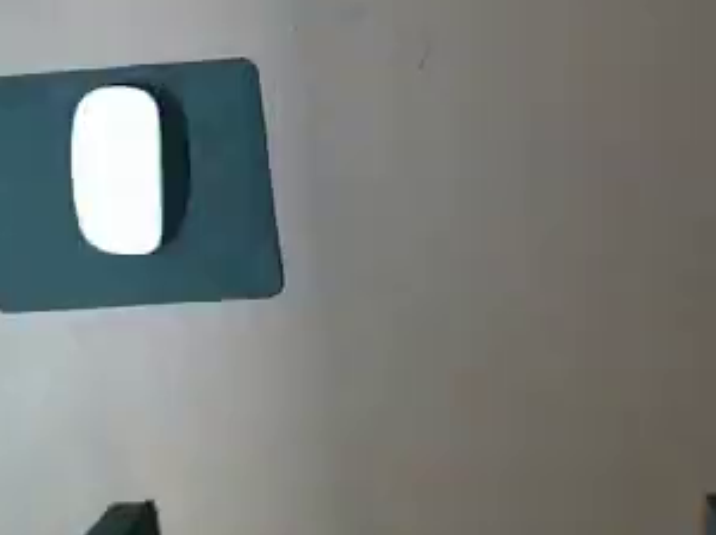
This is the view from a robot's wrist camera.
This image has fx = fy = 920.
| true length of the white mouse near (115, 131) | 0.110 m |
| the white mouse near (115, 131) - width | 0.062 m |
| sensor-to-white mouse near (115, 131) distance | 0.598 m |
